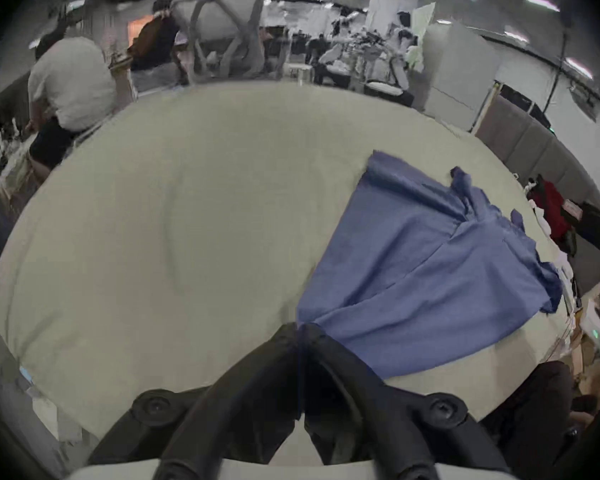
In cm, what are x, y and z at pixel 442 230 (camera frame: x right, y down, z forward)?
(22.6, -1.5, 27.2)

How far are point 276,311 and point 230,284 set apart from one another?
54 mm

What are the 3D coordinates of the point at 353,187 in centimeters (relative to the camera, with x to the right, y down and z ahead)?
(8.5, -8.4, 30.9)

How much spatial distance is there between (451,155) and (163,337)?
0.81m

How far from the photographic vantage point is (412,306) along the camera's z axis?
19.5 centimetres

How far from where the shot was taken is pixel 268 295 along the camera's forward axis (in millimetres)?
194

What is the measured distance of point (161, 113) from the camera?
0.47 meters

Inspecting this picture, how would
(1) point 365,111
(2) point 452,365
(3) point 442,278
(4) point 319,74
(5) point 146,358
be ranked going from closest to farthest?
(5) point 146,358
(2) point 452,365
(3) point 442,278
(1) point 365,111
(4) point 319,74

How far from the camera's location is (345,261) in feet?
0.72

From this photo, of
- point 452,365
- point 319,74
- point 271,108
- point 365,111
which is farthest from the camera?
point 319,74

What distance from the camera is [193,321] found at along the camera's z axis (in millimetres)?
167

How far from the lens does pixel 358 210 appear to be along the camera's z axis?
27.3 cm

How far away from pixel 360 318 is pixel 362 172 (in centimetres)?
26.0

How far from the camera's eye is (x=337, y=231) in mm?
247

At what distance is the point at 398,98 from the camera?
2.10 m

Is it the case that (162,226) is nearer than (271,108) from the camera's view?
Yes

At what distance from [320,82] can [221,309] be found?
12.274 feet

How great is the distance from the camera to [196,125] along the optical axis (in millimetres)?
404

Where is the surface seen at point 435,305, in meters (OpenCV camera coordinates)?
(0.165, 0.080, 0.204)

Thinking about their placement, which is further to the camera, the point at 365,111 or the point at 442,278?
the point at 365,111

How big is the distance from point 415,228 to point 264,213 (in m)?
0.21

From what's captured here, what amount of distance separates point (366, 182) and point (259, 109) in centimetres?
38.9
